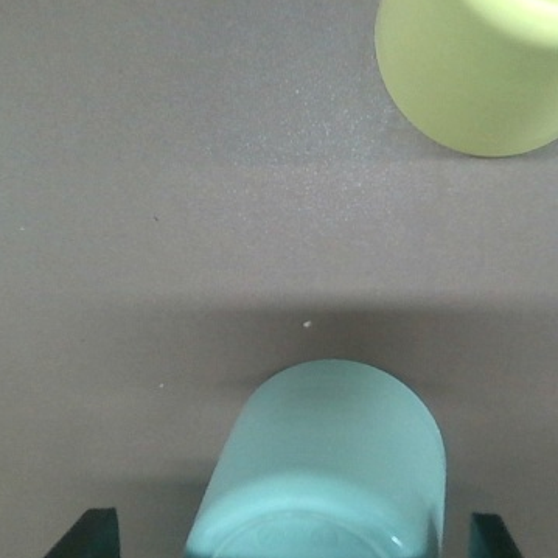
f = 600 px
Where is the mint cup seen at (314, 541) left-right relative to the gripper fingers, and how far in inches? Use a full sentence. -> The side offset from the fingertips to the mint cup seen at (314, 541) works out to 0.2 inches to the right.
